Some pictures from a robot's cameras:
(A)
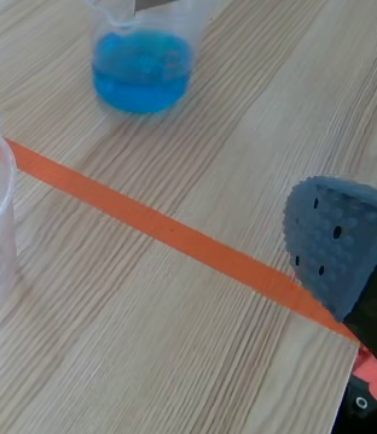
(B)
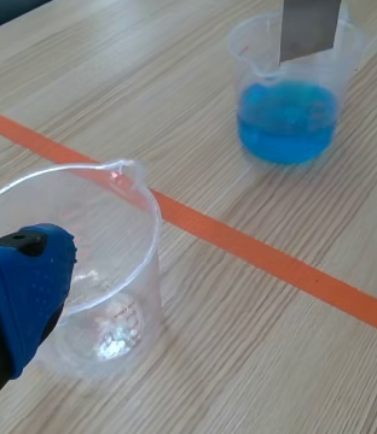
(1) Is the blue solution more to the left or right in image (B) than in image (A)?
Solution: right
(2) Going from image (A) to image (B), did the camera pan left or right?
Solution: left
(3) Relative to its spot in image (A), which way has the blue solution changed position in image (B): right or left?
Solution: right
